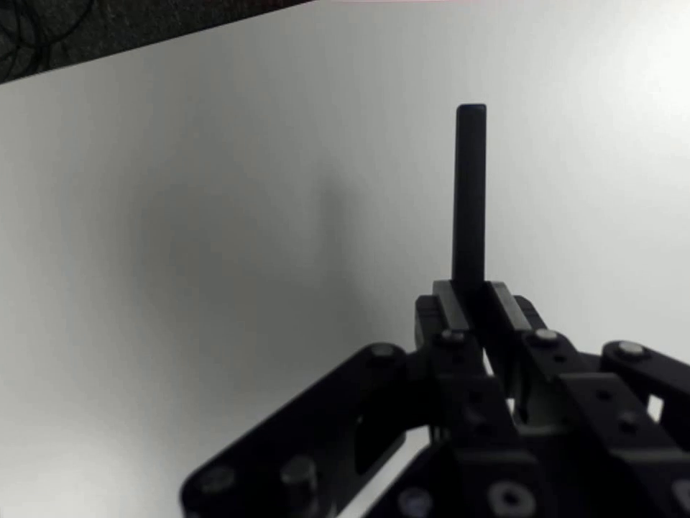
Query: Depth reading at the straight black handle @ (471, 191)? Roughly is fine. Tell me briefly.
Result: Maybe 17 centimeters.
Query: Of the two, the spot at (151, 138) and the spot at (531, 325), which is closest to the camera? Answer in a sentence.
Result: That would be the spot at (531, 325).
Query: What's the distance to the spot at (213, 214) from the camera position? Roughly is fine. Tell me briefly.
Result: About 33 centimeters.
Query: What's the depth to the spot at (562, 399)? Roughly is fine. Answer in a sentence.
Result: It's roughly 10 centimeters from the lens.
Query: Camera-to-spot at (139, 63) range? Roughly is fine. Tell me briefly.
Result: Maybe 32 centimeters.
